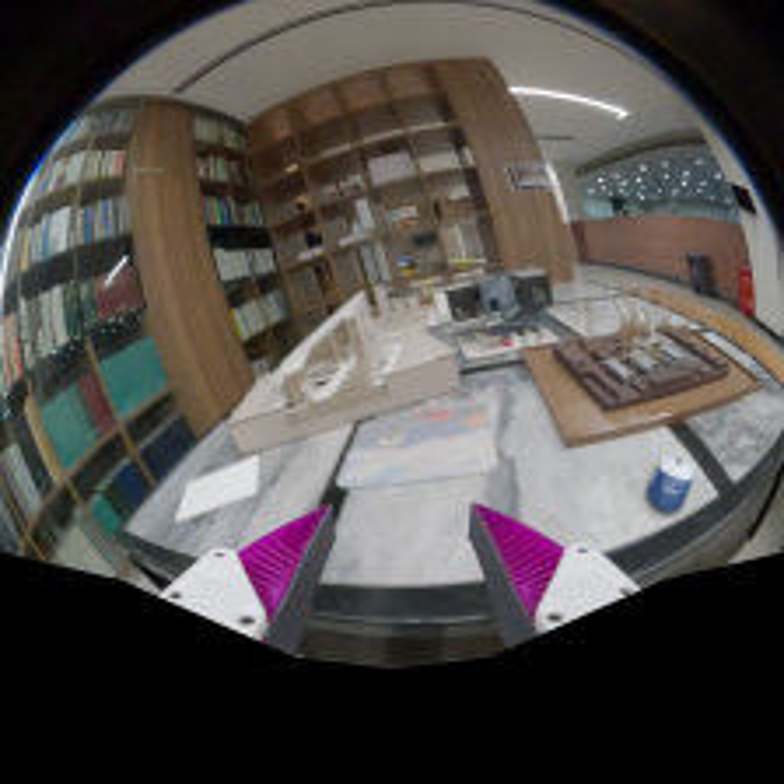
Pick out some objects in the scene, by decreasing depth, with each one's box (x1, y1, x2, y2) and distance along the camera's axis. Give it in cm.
- wooden bookshelf: [192, 112, 290, 368], 212.7 cm
- white architectural model: [231, 294, 458, 455], 63.8 cm
- light blue paper map: [336, 399, 497, 490], 53.1 cm
- brown wooden board: [525, 346, 760, 448], 45.4 cm

